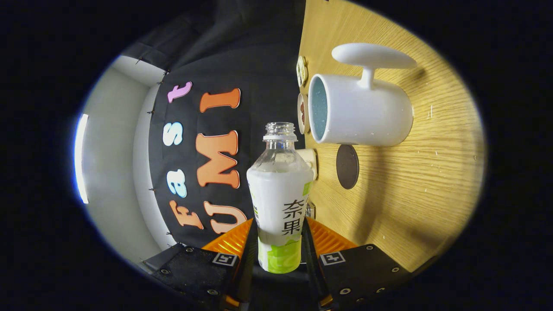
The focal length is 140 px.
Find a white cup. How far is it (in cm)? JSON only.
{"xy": [360, 109], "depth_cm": 7.6}
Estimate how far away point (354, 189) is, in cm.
18.9
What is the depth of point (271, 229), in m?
0.108
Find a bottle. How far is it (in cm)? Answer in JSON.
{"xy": [279, 175], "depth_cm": 9.4}
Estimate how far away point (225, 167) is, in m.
0.762
